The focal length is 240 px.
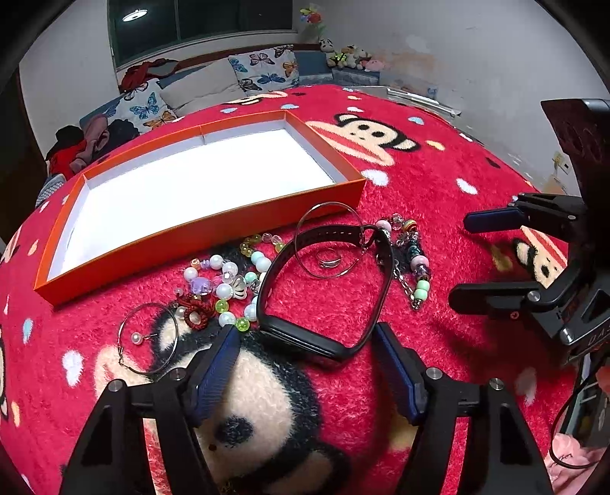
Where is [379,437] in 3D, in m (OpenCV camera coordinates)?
(0.038, 0.088, 0.092)

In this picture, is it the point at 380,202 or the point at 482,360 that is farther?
the point at 380,202

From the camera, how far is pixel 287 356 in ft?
0.389

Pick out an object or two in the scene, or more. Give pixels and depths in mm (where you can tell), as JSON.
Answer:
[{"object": "orange box", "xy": [214, 225], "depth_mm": 144}, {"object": "small ring", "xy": [329, 261]}, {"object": "black wristband", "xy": [305, 337], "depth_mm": 100}, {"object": "large thin wire hoop", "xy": [331, 241]}, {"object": "red monkey-print blanket", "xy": [439, 183], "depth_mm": 224}]

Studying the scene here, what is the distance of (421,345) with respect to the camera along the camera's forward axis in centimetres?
12.1

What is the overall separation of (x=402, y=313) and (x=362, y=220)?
85 mm

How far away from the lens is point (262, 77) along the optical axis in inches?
53.46

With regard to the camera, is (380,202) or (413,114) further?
(413,114)

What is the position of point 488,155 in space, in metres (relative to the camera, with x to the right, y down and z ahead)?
(0.334, -0.201, 0.296)

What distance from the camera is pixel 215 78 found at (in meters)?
1.199

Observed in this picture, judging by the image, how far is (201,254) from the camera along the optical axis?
15.7 cm

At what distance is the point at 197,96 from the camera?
1.206 m

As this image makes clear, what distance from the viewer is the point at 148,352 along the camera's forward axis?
0.113 meters

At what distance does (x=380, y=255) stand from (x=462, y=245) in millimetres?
82

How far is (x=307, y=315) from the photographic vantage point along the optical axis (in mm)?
133

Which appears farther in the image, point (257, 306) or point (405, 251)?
point (405, 251)

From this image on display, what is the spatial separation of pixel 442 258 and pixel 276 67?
2.027m

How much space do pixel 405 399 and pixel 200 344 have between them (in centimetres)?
10.9
